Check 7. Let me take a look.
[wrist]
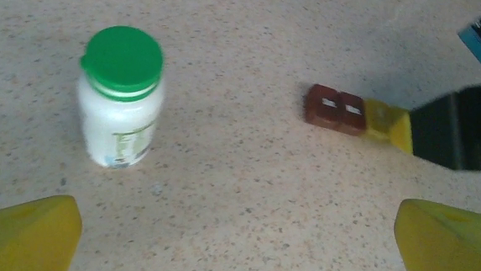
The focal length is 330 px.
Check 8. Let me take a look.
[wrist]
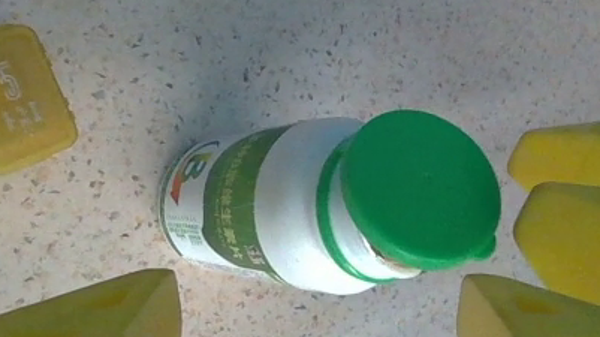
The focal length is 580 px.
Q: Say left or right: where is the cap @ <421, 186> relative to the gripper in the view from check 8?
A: Right
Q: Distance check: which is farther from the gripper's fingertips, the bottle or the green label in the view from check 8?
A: The green label
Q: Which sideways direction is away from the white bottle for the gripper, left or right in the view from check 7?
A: Right
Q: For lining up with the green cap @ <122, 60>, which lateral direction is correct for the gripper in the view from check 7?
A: Left
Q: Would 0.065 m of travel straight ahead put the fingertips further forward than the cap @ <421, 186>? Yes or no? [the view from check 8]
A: Yes
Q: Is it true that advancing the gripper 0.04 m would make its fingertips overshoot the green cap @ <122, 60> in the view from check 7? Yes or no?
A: No
